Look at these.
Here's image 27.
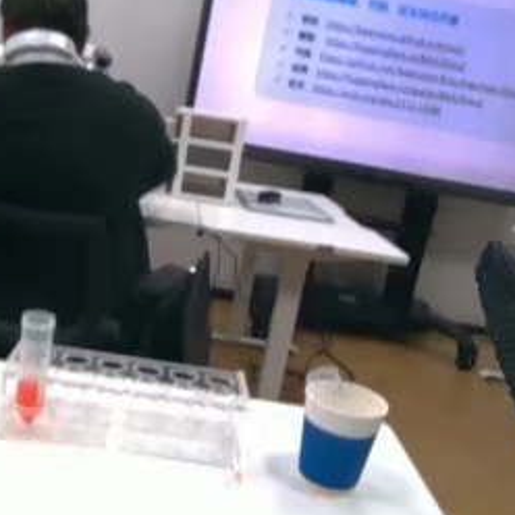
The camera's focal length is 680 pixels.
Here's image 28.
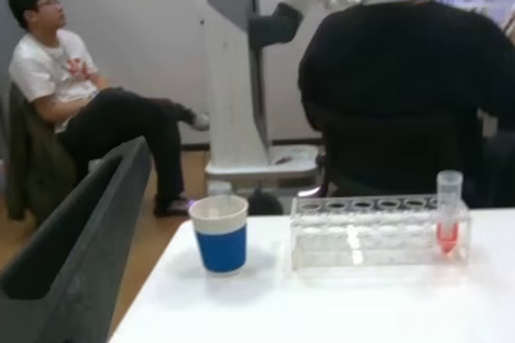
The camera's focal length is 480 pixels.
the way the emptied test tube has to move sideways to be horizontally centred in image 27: right.
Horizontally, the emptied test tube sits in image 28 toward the right.
